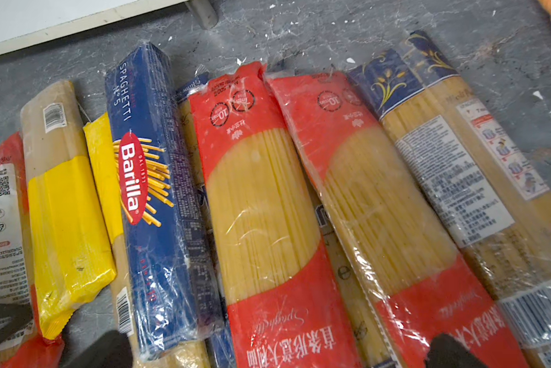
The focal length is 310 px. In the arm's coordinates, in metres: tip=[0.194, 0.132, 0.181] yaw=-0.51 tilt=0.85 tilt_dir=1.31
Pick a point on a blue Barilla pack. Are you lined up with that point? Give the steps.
Blue Barilla pack: pixel (152, 200)
Where the gripper would land if lowered vertically: (324, 315)
Gap right in the picture ~ -0.134 m
Gap up in the picture ~ 0.080 m
Picture right, in the arm's axes = (cos(yaw), sin(yaw)) = (cos(-0.51), sin(-0.51)) = (0.873, -0.488)
Picture up, in the arm's axes = (-sin(yaw), cos(yaw)) = (0.488, 0.873)
Move = gap right * picture right + gap up * picture up = -0.134 * (0.873, -0.488) + 0.080 * (0.488, 0.873) = (-0.078, 0.135) m
New position = tip + move = (0.194, 0.132) + (-0.078, 0.135) = (0.116, 0.267) m
Distance to move = sqrt((-0.078)**2 + 0.135**2) = 0.156 m
Lined up (within 0.02 m)? 0.156 >= 0.02, so no
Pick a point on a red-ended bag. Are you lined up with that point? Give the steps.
Red-ended bag: pixel (275, 228)
Where the gripper would land if lowered vertically: (324, 315)
Gap right in the picture ~ -0.032 m
Gap up in the picture ~ 0.054 m
Picture right, in the arm's axes = (cos(yaw), sin(yaw)) = (cos(-0.51), sin(-0.51)) = (0.873, -0.488)
Picture up, in the arm's axes = (-sin(yaw), cos(yaw)) = (0.488, 0.873)
Move = gap right * picture right + gap up * picture up = -0.032 * (0.873, -0.488) + 0.054 * (0.488, 0.873) = (-0.002, 0.063) m
New position = tip + move = (0.194, 0.132) + (-0.002, 0.063) = (0.192, 0.195) m
Distance to move = sqrt((-0.002)**2 + 0.063**2) = 0.063 m
Lined up (within 0.02 m)? 0.063 >= 0.02, so no
